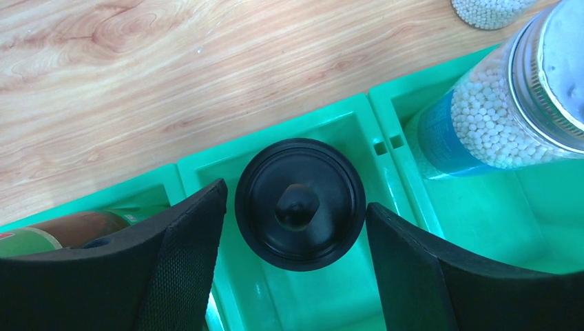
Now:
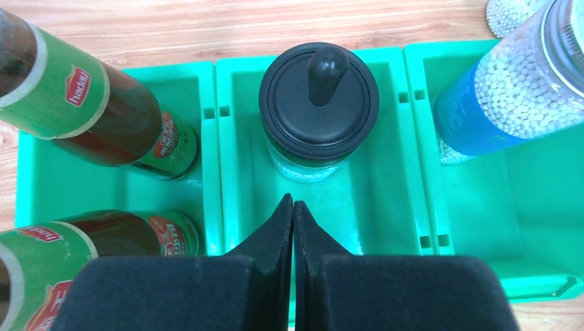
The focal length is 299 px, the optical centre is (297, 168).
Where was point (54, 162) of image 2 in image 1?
hidden
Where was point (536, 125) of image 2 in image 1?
[530, 159]
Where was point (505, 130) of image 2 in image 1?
[497, 166]
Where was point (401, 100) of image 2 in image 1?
[378, 152]
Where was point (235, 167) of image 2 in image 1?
[224, 270]
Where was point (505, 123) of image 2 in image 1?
[495, 162]
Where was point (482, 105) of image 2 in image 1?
[465, 145]
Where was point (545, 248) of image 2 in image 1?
[572, 248]
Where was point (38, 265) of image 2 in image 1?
out of view
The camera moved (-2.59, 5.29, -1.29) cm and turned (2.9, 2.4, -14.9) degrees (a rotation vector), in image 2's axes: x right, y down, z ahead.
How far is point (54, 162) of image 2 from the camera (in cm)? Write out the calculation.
In image 1: hidden, so can't triangulate
Depth ≈ 18.8 cm
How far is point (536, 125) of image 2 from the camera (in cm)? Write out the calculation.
In image 1: (530, 159)
Lens distortion: small
With the camera's turn undone = (530, 159) rotated by (-2.9, -2.4, 14.9) degrees = (504, 231)
Shift in y = 231 − 125 = 106 px
Pixels from centre = 231 − 168 = 63 px
Depth = (focal length × move down − pixels from centre × move ahead) ÷ shift = (299 × 5.29 − 63 × (-1.29)) ÷ 106 = (1581.71 − (-81.27)) ÷ 106 = 1662.98 ÷ 106 = 15.7 cm
